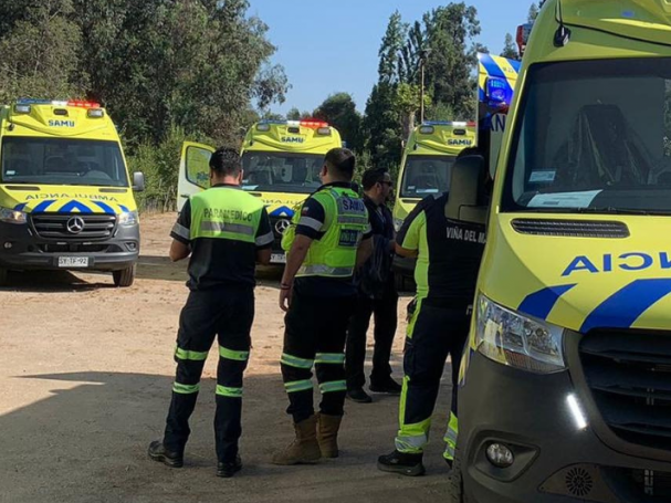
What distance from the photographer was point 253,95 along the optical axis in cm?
4920

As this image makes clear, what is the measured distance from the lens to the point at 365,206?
23.9 ft

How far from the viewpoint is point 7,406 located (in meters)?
8.30

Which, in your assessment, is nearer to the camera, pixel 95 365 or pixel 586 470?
pixel 586 470

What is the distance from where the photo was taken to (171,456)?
664cm

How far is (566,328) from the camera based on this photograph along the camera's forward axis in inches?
151

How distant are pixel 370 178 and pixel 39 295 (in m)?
8.34

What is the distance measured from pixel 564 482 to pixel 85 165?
1390cm

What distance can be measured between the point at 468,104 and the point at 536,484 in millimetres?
61632

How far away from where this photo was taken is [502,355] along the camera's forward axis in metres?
4.03

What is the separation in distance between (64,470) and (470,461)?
3.20 m

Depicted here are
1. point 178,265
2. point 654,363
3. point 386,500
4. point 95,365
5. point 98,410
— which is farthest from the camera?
point 178,265

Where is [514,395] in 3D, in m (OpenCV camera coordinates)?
(0.62, 0.50, 3.91)

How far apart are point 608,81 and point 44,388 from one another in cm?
563

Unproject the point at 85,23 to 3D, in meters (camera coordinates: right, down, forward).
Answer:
(-9.95, -9.07, 45.52)

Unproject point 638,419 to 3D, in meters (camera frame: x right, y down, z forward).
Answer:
(1.00, 0.56, 3.73)

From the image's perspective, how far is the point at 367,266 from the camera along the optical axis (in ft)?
27.3

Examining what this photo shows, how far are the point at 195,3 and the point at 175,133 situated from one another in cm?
849

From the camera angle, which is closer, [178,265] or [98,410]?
[98,410]

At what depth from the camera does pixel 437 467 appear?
6750mm

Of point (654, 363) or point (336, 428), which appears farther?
point (336, 428)

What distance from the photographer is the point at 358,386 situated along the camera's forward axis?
9.00 meters

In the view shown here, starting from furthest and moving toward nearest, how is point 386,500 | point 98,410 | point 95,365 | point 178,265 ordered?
point 178,265 > point 95,365 > point 98,410 > point 386,500
